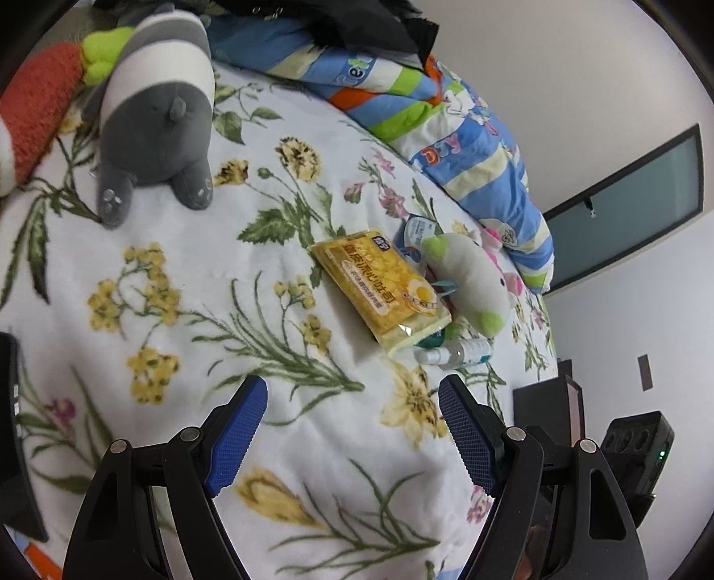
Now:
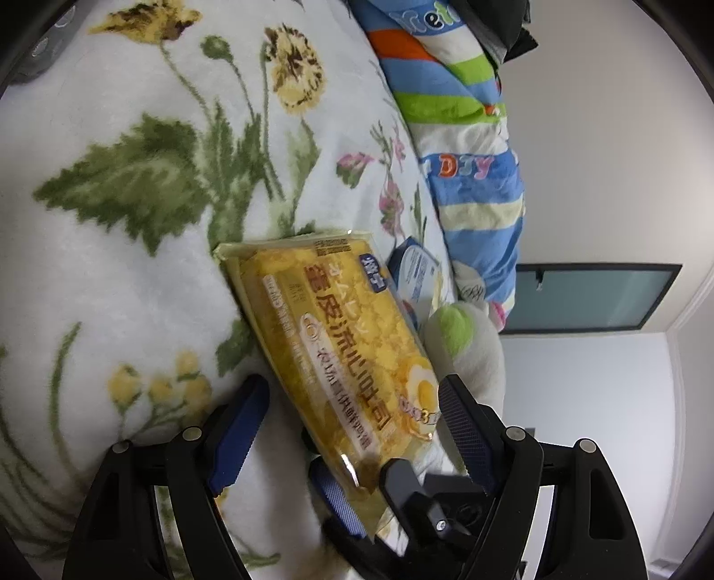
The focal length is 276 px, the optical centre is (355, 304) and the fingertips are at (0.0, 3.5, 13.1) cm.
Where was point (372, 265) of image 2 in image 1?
[380, 240]
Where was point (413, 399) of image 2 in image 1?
[413, 294]
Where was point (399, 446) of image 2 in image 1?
[402, 312]
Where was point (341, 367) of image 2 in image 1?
[364, 277]
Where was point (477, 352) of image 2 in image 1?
[454, 253]
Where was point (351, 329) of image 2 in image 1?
[369, 265]
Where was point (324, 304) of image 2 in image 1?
[353, 257]
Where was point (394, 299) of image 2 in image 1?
[396, 252]
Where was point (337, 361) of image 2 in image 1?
[361, 275]
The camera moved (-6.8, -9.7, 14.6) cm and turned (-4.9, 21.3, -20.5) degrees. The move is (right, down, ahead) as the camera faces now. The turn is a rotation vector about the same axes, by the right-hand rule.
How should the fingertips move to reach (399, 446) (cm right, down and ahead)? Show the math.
In image 1: (402, 312)
Lens distortion: too large to triangulate
Depth by eye ≈ 12.4 cm
Right of the camera ≈ 2.2 cm
Down from the camera ≈ 7.1 cm
From the fingertips = (right, down, depth) - fingertips = (2.2, 7.1, 12.4) - (0.0, 3.5, 13.1) = (2.2, 3.6, -0.7) cm
Is that point where the fingertips would close? no
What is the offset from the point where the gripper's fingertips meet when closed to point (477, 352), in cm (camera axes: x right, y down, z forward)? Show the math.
In image 1: (454, 253)
Lens distortion: small
Corrected for the turn = (454, 253) rotated by (4.9, -21.3, 20.5) degrees = (365, 251)
Shift in x = 365 - 477 = -112 px
Pixels from centre = 365 - 355 = 10 px
Depth = (focal length · move right - pixels from centre · move ahead) / shift = (276 · (-6.8) - 10 · 14.6) / (-112) = (-1876.8 - 146) / (-112) = -2022.8 / (-112) = 18.1 cm
Right of the camera ≈ 8.7 cm
Down from the camera ≈ 3.4 cm
From the fingertips = (right, down, depth) - fingertips = (8.7, 3.4, 18.1) - (0.0, 3.5, 13.1) = (8.7, -0.1, 5.0) cm
Is that point where the fingertips would close? no
